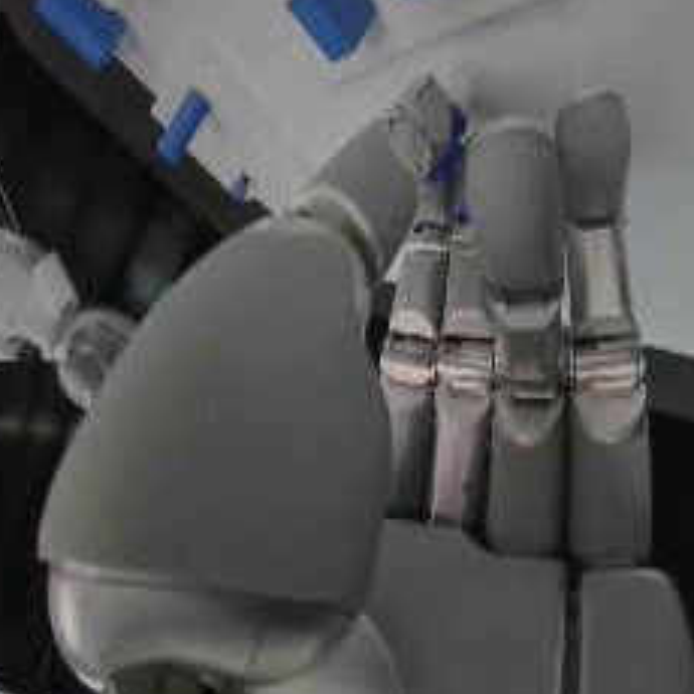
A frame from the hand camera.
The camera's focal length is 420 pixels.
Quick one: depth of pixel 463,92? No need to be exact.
12 cm

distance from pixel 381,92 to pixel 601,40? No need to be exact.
9 cm

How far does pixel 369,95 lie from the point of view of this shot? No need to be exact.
16 cm

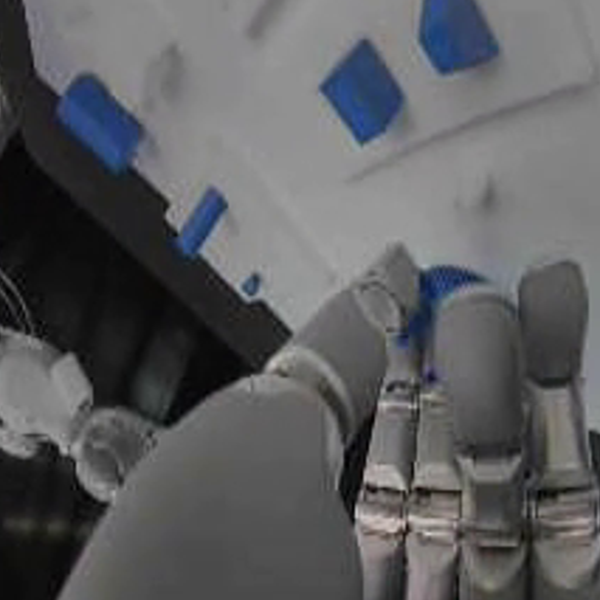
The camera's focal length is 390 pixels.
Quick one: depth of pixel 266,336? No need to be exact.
53 cm

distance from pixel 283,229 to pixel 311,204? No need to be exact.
3 cm

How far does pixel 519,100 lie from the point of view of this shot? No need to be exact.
10 cm

